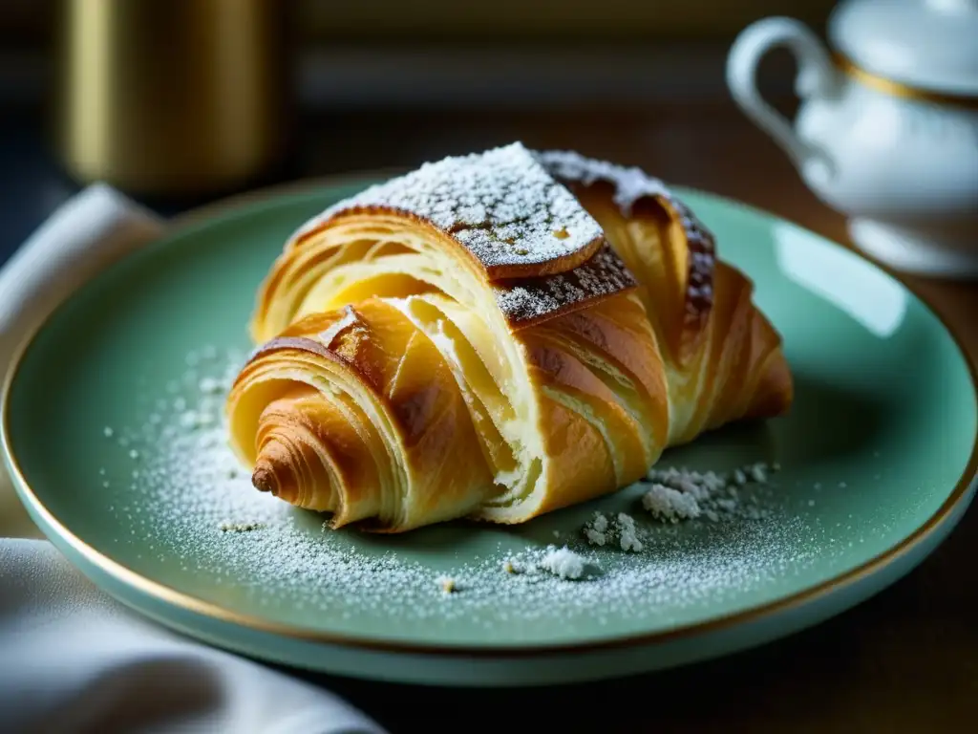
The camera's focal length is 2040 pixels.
### Grasp planning: width of the cup handle?
3.1 cm

### What distance is the croissant from the camera at?
45.7 cm

### Depth reading at the cup handle?
61.2 cm

